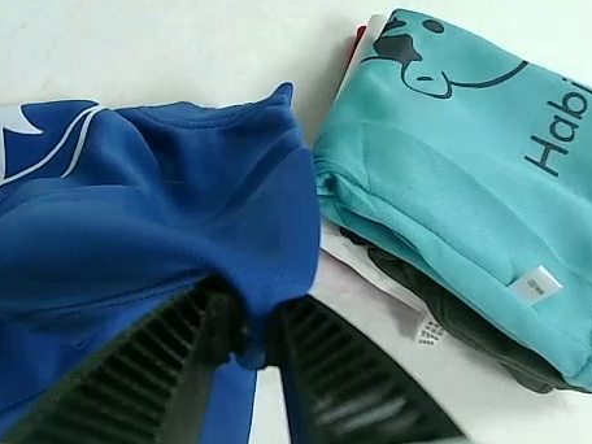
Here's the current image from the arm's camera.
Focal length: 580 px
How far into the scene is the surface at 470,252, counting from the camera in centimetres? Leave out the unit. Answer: 23.4
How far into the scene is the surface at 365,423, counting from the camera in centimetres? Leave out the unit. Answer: 8.8
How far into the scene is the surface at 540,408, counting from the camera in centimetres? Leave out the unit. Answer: 31.1
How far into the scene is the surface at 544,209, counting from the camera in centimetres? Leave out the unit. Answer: 26.4
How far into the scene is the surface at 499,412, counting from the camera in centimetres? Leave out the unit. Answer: 30.4
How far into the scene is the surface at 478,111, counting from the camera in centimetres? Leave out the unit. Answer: 28.4
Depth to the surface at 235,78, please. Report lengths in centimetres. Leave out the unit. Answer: 32.1
